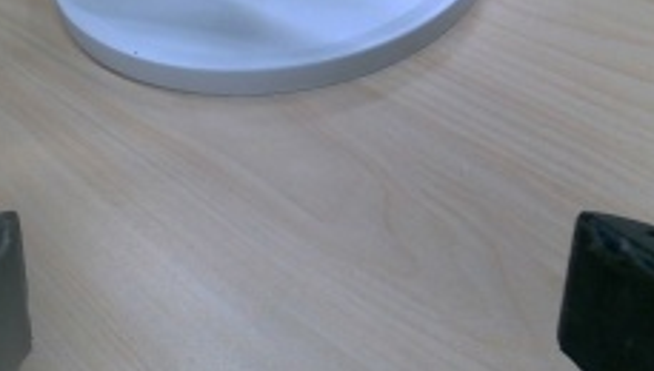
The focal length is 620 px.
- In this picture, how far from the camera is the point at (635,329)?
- 83 millimeters
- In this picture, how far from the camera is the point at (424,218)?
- 203 millimeters
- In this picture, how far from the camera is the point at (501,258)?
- 193 millimeters
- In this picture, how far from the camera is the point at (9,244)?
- 82 millimeters
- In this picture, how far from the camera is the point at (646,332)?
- 81 millimeters
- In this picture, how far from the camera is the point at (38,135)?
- 230 millimeters
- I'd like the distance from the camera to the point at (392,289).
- 186 millimeters
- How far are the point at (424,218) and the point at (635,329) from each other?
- 121 millimeters
